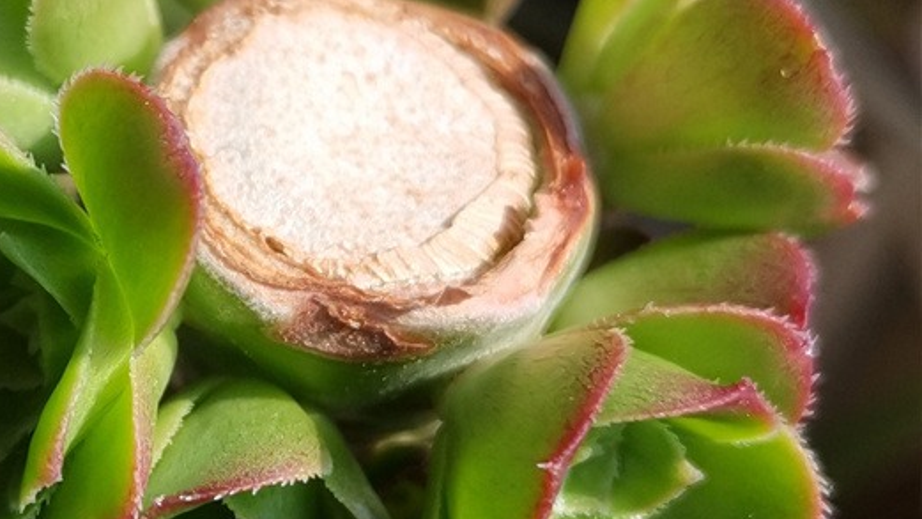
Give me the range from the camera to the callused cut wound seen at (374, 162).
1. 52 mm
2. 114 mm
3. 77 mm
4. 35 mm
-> 2. 114 mm
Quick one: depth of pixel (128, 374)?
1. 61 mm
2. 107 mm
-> 2. 107 mm
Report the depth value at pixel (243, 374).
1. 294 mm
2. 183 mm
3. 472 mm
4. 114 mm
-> 4. 114 mm
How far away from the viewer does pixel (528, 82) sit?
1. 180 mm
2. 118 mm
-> 2. 118 mm
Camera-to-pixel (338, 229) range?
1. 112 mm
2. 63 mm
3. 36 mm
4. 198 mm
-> 1. 112 mm
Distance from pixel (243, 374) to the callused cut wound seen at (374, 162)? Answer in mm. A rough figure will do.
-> 12 mm.
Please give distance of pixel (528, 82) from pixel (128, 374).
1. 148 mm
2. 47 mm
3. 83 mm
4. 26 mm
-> 4. 26 mm
